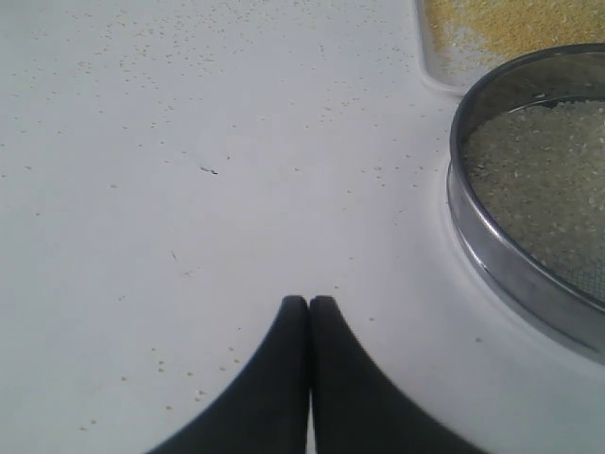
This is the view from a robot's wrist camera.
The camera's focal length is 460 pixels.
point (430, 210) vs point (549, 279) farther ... point (430, 210)
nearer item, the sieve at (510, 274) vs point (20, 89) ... the sieve at (510, 274)
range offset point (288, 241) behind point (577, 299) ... 3in
